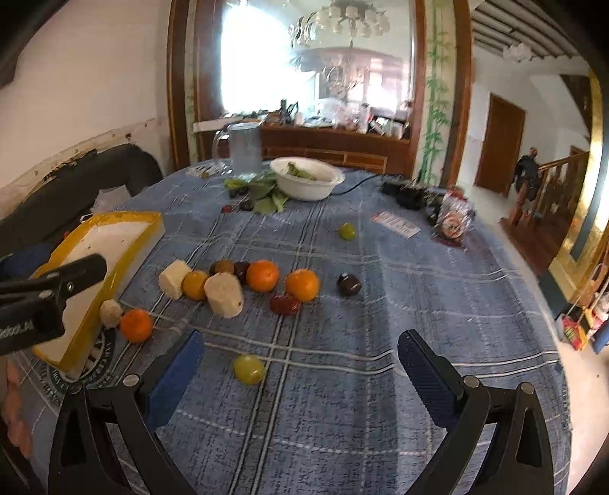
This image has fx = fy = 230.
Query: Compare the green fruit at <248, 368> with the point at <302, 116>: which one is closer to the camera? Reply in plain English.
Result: The green fruit at <248, 368> is nearer.
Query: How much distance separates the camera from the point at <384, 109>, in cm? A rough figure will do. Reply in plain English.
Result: About 102 cm.
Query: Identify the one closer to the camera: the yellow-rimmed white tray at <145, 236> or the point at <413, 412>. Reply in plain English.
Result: the point at <413, 412>
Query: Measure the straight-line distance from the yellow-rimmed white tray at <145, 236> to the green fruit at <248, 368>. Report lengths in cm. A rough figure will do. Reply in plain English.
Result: It's about 25 cm.
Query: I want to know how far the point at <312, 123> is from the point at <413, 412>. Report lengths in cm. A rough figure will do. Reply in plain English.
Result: Close to 123 cm.
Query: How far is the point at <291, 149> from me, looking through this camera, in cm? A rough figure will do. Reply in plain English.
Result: Maybe 106 cm.
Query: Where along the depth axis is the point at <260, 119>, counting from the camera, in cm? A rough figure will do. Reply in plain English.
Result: It's roughly 111 cm from the lens.
